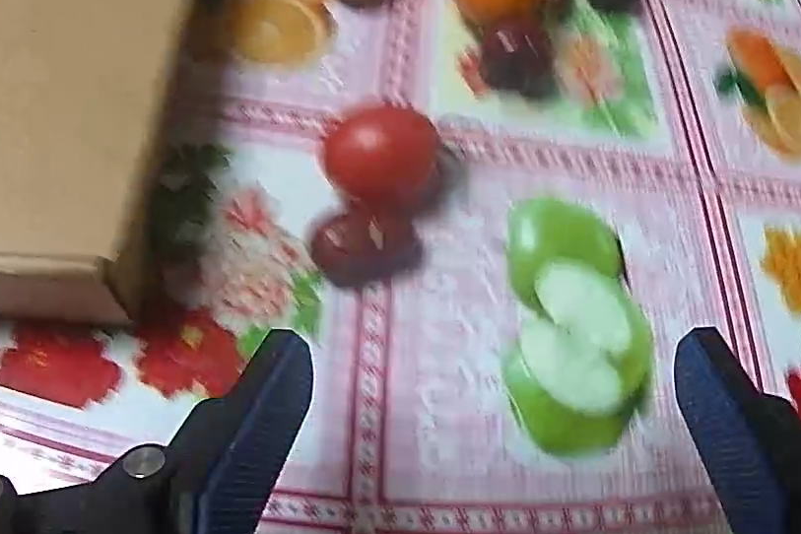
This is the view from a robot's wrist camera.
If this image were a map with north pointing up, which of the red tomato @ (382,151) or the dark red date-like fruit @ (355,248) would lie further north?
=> the red tomato
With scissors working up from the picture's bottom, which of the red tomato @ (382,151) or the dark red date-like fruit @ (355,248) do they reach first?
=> the dark red date-like fruit
